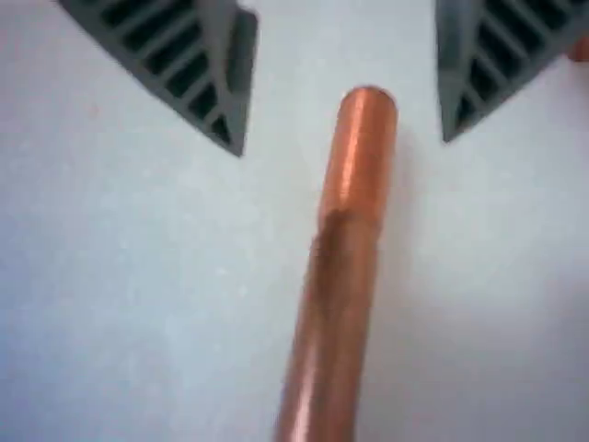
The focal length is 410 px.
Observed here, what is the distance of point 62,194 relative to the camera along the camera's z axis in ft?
0.542

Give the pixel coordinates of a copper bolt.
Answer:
(345, 267)

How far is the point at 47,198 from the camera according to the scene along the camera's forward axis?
0.166 m

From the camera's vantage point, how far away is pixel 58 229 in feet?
0.572

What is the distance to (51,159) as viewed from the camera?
0.157 m

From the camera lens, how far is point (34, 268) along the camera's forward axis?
0.186m

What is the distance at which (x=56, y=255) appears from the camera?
0.182 metres
